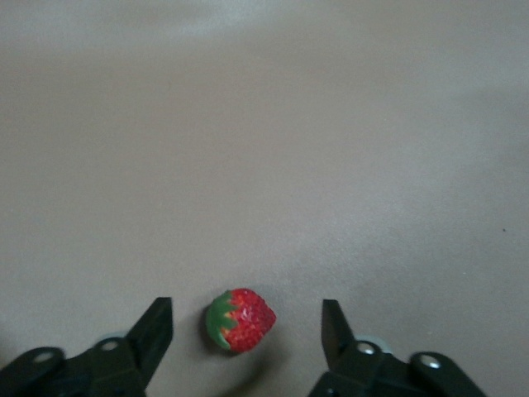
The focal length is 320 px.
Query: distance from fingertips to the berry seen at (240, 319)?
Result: 0.4 centimeters
